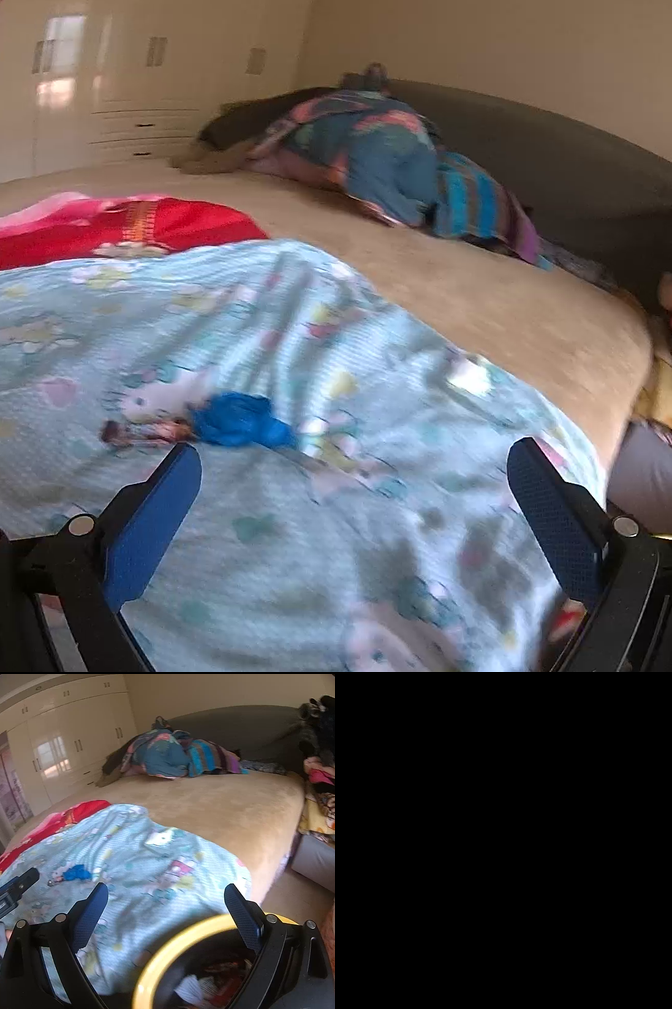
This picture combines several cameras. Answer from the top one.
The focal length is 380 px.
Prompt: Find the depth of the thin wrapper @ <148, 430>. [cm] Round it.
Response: Its depth is about 26 cm.

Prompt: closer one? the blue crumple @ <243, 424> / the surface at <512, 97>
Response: Should be the blue crumple @ <243, 424>.

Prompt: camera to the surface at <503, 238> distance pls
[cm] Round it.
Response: The camera is 101 cm from the surface at <503, 238>.

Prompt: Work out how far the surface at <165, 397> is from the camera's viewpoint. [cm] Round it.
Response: The camera is 30 cm from the surface at <165, 397>.

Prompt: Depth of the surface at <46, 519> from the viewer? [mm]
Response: Approximately 172 mm.

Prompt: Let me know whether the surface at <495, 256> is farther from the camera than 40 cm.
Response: Yes.

